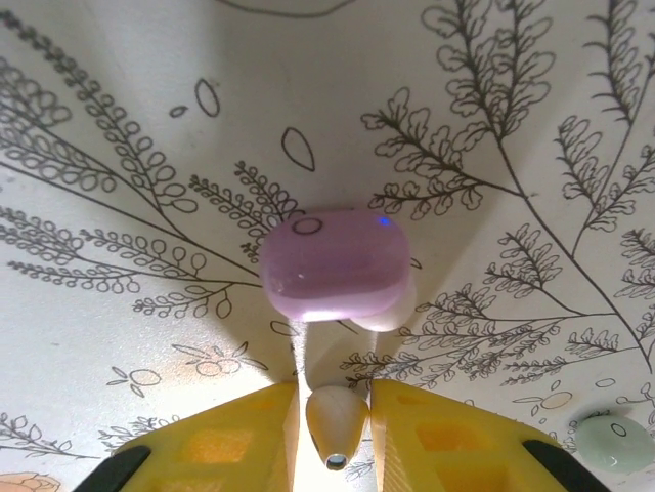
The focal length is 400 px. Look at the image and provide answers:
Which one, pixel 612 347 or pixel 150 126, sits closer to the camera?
pixel 150 126

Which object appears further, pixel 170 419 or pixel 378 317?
pixel 170 419

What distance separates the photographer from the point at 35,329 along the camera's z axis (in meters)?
0.068

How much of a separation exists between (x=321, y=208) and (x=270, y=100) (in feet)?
0.058

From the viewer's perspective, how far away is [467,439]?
0.071 m

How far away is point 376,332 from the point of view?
8.2cm

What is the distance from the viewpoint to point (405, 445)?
0.062 metres

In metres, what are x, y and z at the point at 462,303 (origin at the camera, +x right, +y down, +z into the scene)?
(0.026, 0.012, 0.080)

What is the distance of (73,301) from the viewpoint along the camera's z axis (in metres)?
0.065

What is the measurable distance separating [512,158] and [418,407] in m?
0.048

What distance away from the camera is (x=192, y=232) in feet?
0.198

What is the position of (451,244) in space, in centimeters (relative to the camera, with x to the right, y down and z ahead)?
(2.1, 0.0, 6.9)

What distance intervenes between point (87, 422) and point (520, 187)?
0.100 meters

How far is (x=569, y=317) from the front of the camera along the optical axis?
0.290 ft

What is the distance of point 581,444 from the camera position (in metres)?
0.123

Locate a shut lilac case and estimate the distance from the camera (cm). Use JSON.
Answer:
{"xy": [334, 267], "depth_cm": 5.3}

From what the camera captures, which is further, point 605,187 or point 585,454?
point 585,454

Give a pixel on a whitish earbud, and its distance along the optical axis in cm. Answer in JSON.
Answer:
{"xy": [337, 419], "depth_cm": 8.3}
